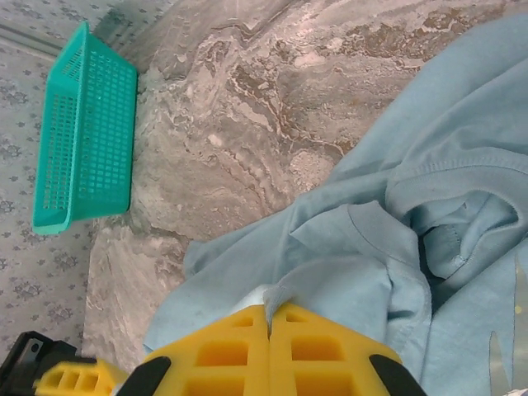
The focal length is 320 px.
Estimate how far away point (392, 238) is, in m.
0.183
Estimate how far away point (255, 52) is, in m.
0.377
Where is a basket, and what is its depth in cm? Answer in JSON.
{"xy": [87, 134], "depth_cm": 51.0}
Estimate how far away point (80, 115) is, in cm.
49.8
